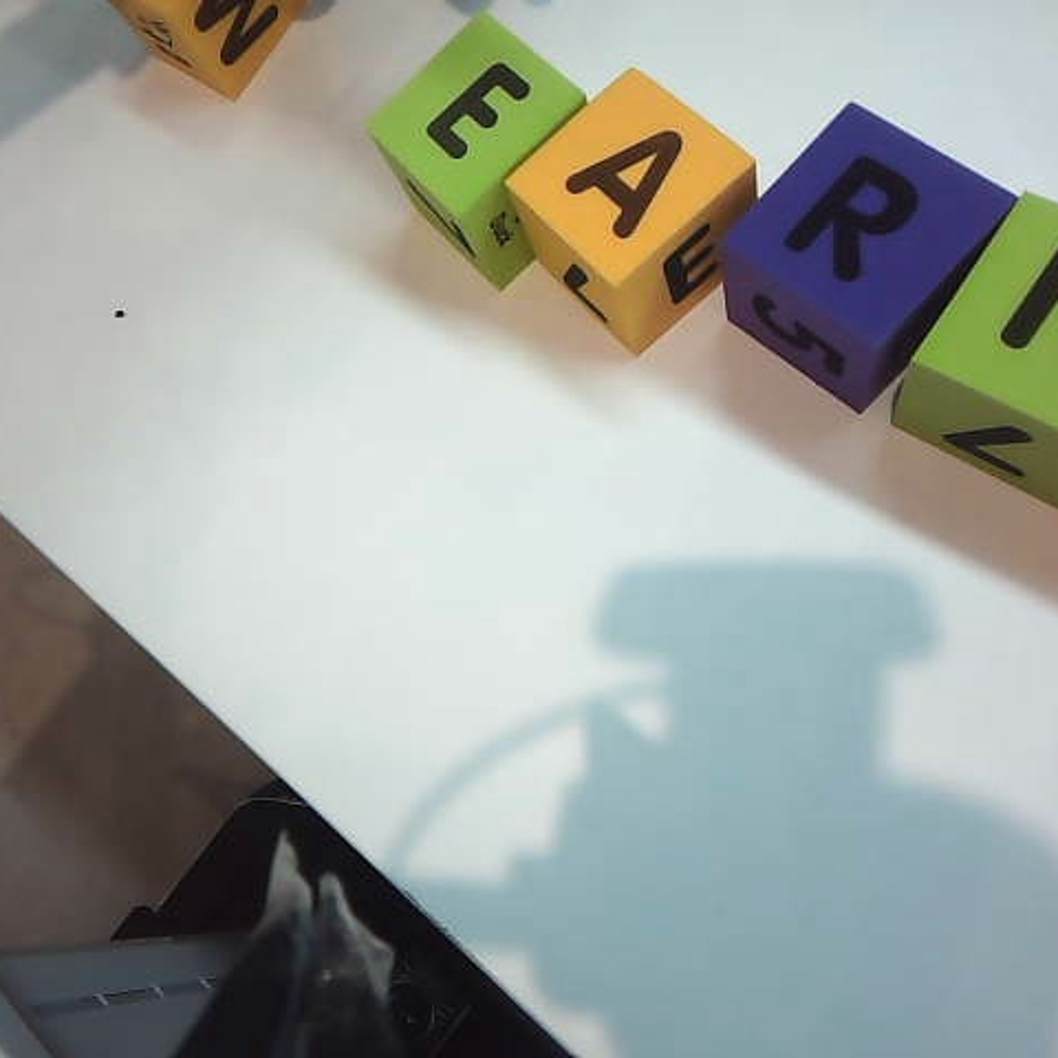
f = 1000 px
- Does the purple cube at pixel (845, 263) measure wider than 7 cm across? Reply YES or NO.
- NO.
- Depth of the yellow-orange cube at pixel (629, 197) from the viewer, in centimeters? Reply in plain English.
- The depth of the yellow-orange cube at pixel (629, 197) is 28.2 cm.
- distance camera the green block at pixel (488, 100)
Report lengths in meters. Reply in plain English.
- The camera sees the green block at pixel (488, 100) at a depth of 0.305 m.
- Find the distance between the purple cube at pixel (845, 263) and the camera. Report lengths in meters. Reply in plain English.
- The purple cube at pixel (845, 263) lies at roughly 0.257 m from the camera.
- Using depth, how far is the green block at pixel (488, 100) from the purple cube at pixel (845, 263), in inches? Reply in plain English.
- A string stretched from the green block at pixel (488, 100) to the purple cube at pixel (845, 263) would measure 4.6 in.
